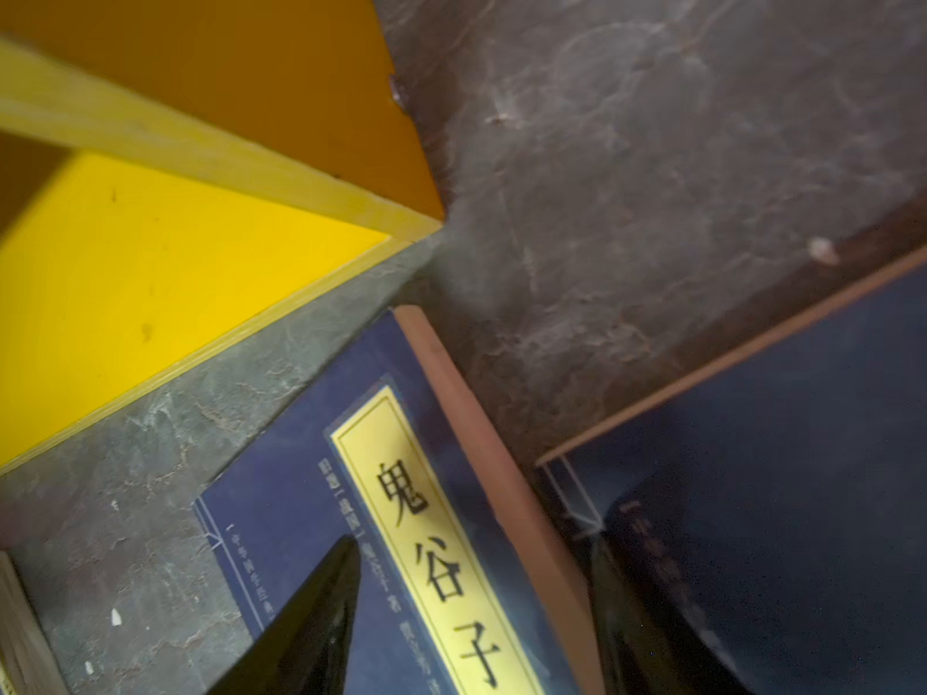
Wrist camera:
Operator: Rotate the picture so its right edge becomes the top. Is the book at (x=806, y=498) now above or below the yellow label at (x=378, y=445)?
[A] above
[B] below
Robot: A
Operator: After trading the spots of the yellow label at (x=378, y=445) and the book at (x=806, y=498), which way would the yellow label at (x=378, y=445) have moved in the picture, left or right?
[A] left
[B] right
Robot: B
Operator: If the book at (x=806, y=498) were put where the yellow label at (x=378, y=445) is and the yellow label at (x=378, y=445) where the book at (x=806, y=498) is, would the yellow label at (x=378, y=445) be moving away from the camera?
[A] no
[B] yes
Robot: A
